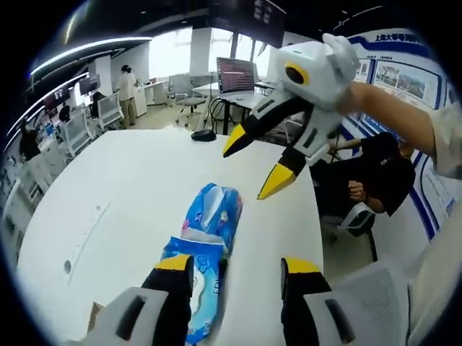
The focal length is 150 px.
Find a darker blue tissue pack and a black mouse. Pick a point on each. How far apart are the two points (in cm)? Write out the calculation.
Darker blue tissue pack: pixel (214, 210), depth ≈ 27.2 cm
Black mouse: pixel (204, 135), depth ≈ 56.4 cm
Difference in the image plane ≈ 26.6 cm
Depth difference = 56.4 - 27.2 = 29.2 cm
Straight-line distance = √(difference in the image plane² + depth difference²) = √(26.6² + 29.2²) = 39.5 cm
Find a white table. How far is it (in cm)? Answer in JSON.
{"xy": [130, 187], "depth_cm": 36.8}
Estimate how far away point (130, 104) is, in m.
2.23
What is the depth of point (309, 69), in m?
0.09
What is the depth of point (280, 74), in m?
0.13
